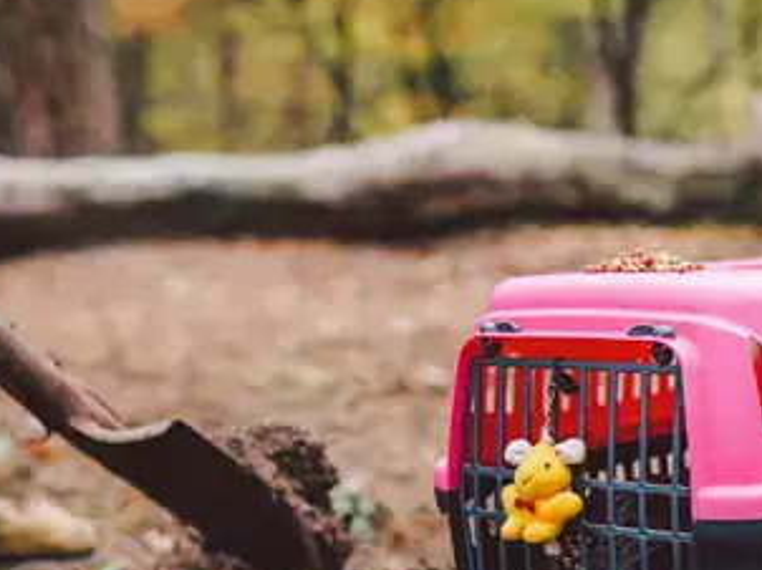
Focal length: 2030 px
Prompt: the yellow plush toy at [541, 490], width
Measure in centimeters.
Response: About 5.5 cm.

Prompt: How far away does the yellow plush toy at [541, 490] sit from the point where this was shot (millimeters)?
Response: About 1436 mm.

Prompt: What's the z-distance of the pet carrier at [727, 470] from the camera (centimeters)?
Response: About 137.8 cm.

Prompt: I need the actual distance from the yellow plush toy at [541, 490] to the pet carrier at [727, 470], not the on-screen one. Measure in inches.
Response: About 5.4 in.

